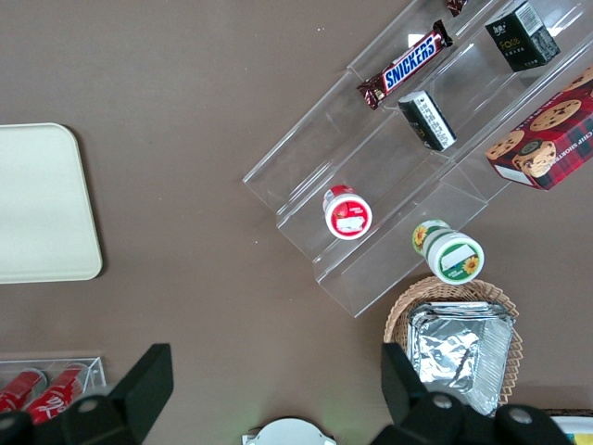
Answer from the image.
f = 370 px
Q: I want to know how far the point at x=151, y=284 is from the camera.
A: 642 mm
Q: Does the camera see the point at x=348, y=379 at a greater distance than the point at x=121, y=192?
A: yes
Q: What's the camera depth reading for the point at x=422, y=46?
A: 460 mm
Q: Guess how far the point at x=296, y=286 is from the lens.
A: 643 mm
